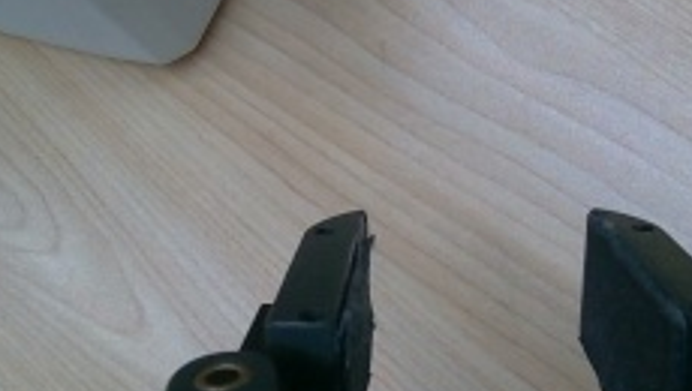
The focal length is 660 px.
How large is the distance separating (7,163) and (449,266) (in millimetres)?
138

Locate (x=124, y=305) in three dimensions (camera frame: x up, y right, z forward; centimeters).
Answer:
(-3.1, -6.1, 19.1)

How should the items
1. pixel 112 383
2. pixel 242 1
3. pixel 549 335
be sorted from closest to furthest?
pixel 549 335
pixel 112 383
pixel 242 1

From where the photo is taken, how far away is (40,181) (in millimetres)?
207

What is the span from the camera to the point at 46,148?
210 mm

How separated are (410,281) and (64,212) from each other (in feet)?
0.345

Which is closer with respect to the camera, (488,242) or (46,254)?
(488,242)

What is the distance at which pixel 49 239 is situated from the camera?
20.2 centimetres

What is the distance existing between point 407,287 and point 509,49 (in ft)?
0.241

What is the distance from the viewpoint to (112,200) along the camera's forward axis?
0.657 ft

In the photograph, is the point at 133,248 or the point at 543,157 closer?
the point at 543,157

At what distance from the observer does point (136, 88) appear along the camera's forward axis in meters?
0.208

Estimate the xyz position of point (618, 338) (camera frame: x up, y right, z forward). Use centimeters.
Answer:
(-2.0, 3.8, 8.7)

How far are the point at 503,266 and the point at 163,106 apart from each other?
0.365 ft

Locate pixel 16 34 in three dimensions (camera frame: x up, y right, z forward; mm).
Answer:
(49, -99, 214)

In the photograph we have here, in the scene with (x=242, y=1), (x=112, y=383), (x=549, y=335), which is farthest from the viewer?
(x=242, y=1)

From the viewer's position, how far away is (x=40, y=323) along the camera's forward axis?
196 millimetres

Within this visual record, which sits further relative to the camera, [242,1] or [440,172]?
[242,1]

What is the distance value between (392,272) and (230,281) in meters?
0.046

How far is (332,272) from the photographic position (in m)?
0.086

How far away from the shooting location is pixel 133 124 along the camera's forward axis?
0.205 meters

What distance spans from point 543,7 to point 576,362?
10.0 centimetres

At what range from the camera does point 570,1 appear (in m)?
0.183
